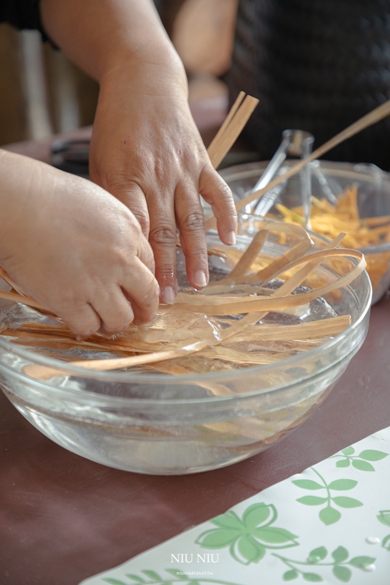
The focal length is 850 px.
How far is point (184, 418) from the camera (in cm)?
51.0
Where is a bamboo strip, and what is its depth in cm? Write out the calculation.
Pixel: (282, 299)
Opposite edges: (163, 311), (364, 266)
Size in pixels = √((364 - 163)² + (311 - 266)²) = 206 px
Actual size ≈ 14.0 cm
Depth = focal length × actual size / size in pixels = 850 × 14.0 / 206 = 57.8 cm
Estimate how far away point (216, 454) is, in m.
0.539
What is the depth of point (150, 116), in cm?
64.8
